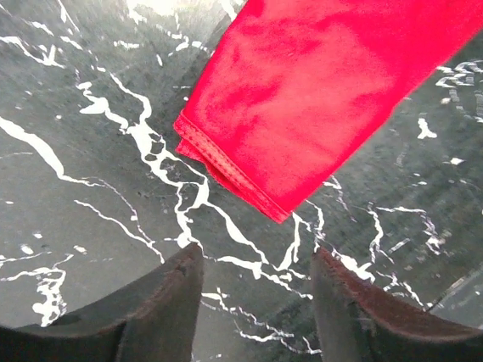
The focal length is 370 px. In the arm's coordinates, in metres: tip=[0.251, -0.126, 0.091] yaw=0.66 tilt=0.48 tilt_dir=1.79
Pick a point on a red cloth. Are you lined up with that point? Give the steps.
Red cloth: pixel (318, 63)
Spot straight below the gripper: (233, 195)
Offset right in the picture: about 0.042 m
Offset up in the picture: about 0.067 m
Picture right, in the arm's axes = (cos(yaw), sin(yaw)) = (cos(0.66), sin(0.66)) = (0.790, 0.613)
Picture up, in the arm's axes = (-sin(yaw), cos(yaw)) = (-0.613, 0.790)
Move = offset right * picture right + offset up * picture up = 0.042 * (0.790, 0.613) + 0.067 * (-0.613, 0.790) = (-0.008, 0.079) m
Goal = tip + move = (0.251, -0.126) + (-0.008, 0.079) = (0.243, -0.047) m
Distance to move = sqrt((-0.008)^2 + 0.079^2) = 0.079 m
Lined up (within 0.02 m)? 0.079 >= 0.02, so no
